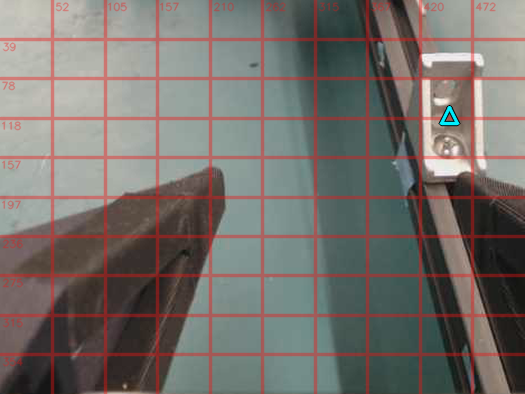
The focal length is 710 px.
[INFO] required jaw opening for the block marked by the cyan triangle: 24 millimeters
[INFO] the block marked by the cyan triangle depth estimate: 227 millimeters
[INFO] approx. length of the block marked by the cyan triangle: 38 millimeters
